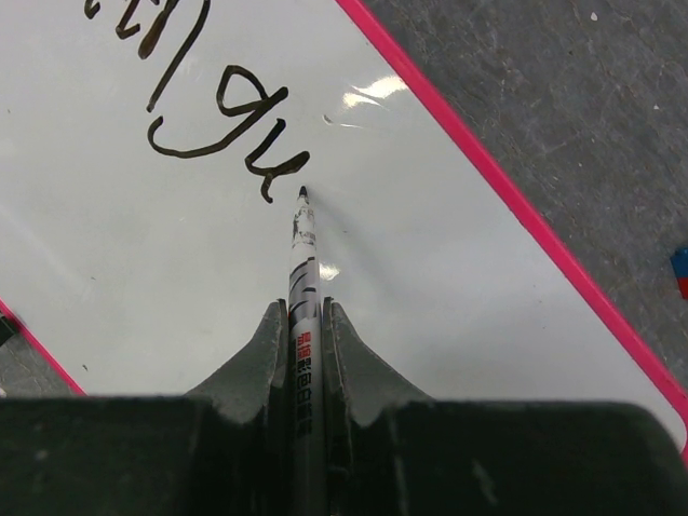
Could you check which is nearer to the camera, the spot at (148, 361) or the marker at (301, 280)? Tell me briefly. That would be the marker at (301, 280).
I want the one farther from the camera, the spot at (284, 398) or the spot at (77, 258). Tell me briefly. I think the spot at (77, 258).
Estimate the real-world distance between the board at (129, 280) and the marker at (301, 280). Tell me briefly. Best guess: 13.2 cm.
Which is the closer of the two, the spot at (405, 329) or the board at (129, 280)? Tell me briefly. The spot at (405, 329) is nearer the lens.
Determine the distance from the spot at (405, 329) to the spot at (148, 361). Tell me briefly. About 14.5 cm apart.
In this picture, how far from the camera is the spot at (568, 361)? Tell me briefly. About 18.1 cm from the camera.
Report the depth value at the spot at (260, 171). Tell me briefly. It's about 18.6 cm away.
